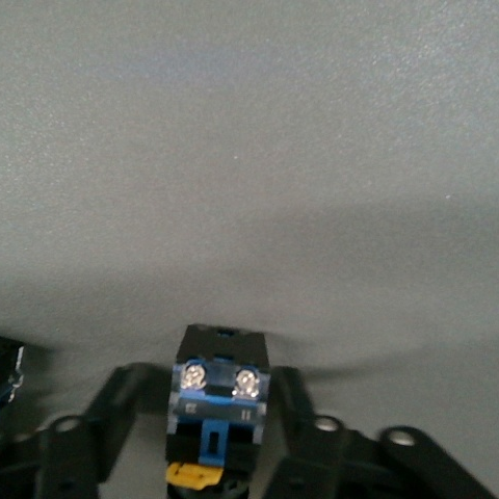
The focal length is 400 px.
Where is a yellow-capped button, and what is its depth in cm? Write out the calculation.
Location: (195, 477)
Opposite edges: (167, 473), (219, 480)
Span in the image = √((219 − 167)² + (480 − 473)²) = 52 px
Real span ≈ 1.6 cm
Depth = focal length × real span ÷ span in the image = 400 × 1.6 ÷ 52 = 12.3 cm
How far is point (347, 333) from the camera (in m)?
0.154
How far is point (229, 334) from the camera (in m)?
0.149
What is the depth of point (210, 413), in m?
0.124
